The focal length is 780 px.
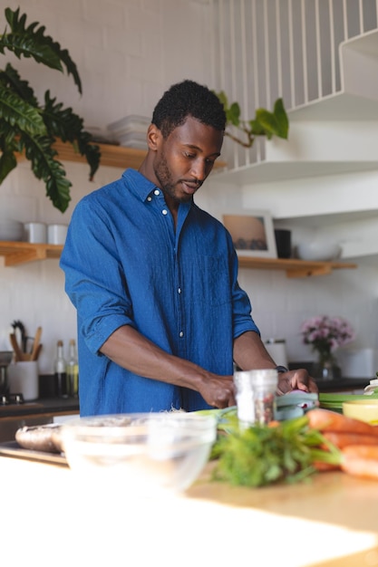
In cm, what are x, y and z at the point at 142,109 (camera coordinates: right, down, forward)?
(-26, -99, 442)

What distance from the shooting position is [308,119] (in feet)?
14.4

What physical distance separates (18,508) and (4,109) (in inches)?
97.2

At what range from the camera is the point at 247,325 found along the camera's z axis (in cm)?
227

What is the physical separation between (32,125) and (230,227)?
5.54 ft

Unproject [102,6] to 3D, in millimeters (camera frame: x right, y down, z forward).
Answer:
(-475, -1526, 4309)

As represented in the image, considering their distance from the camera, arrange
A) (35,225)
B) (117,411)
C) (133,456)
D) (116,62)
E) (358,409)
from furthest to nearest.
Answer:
(116,62)
(35,225)
(117,411)
(358,409)
(133,456)

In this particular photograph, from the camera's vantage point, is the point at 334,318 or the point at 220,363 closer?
the point at 220,363

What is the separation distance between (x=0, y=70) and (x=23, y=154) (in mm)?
422

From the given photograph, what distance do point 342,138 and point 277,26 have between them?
2.55 ft

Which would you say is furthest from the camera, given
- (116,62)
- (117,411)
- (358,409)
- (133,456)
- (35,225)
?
(116,62)

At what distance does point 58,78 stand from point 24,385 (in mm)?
1592

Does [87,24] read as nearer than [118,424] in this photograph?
No

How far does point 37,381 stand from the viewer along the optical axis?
371cm

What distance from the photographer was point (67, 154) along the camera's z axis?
12.7 feet

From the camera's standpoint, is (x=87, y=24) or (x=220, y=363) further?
(x=87, y=24)

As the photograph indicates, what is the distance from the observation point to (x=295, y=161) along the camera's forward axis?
438 centimetres

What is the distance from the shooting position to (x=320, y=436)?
112 centimetres

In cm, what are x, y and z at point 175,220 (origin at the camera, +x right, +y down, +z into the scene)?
(-4, -18, 222)

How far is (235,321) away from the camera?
2271 millimetres

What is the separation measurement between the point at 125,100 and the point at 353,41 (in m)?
1.28

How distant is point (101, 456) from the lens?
1.03m

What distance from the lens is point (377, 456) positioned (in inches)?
45.3
